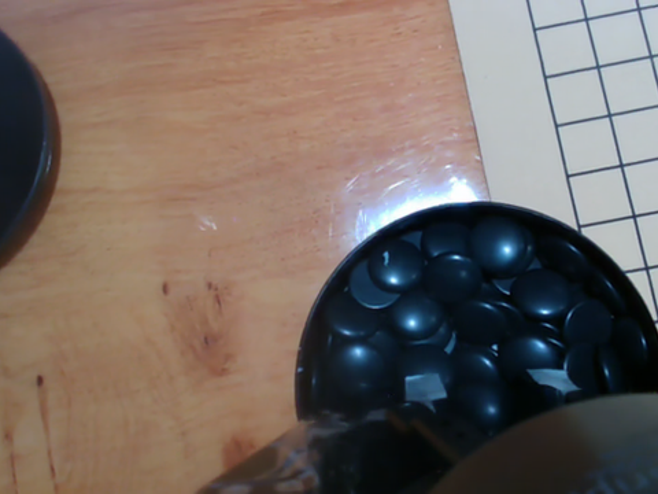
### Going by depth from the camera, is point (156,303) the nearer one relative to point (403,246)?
no

